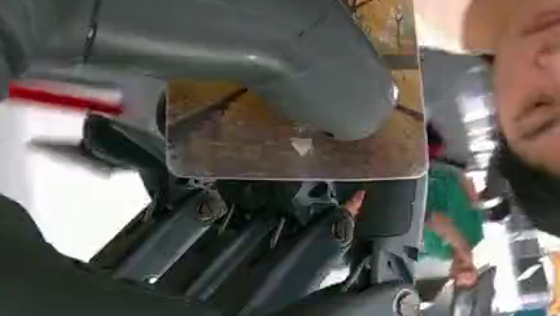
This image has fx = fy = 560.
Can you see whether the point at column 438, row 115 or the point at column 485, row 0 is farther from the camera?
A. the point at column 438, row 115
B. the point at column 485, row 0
A
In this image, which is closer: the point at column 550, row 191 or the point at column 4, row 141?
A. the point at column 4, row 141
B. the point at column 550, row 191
B
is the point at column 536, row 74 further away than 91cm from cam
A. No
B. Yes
A
